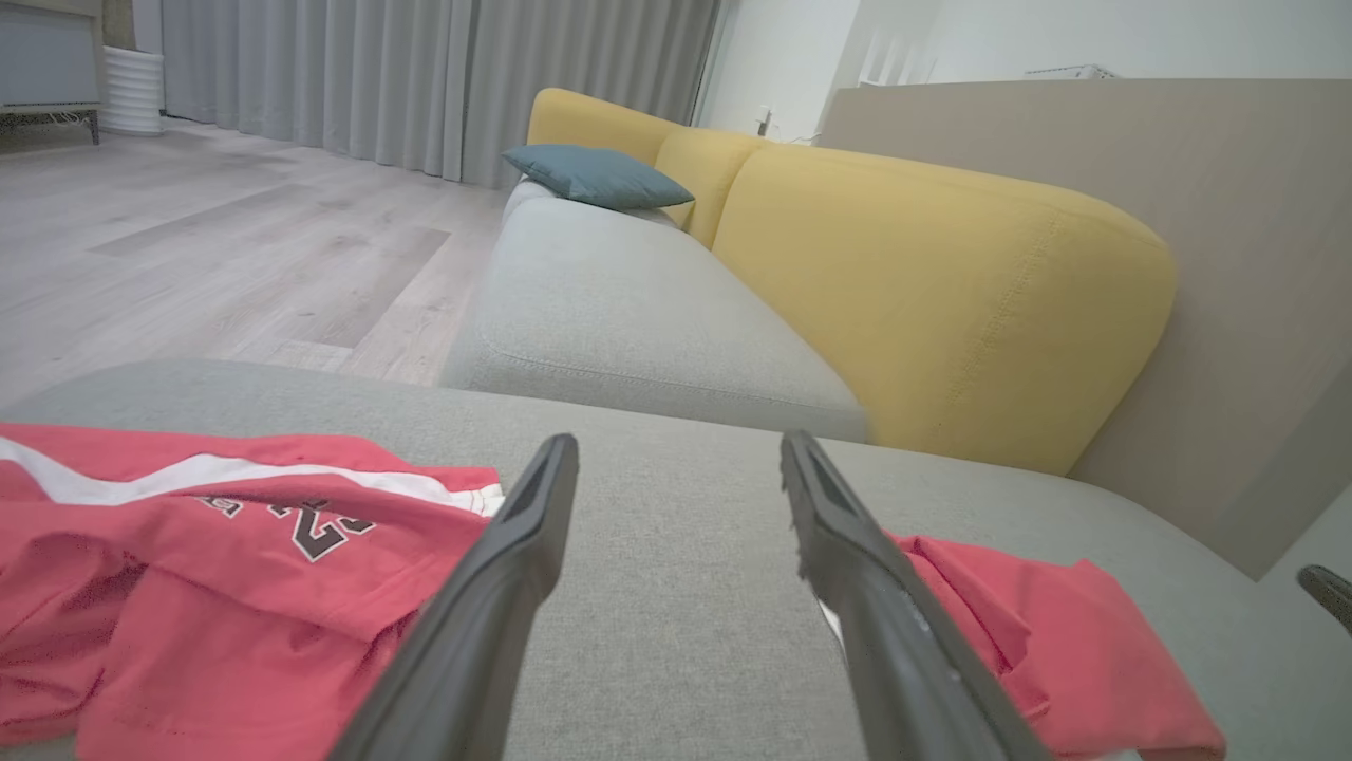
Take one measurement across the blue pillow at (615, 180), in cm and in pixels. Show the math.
True size ≈ 64.7 cm
Edges: (504, 154), (693, 199)
Apparent size = √((693 - 504)² + (199 - 154)²) = 194 px
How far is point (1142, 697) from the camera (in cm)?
23.3
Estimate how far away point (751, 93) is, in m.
2.362
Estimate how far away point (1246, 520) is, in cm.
61.3
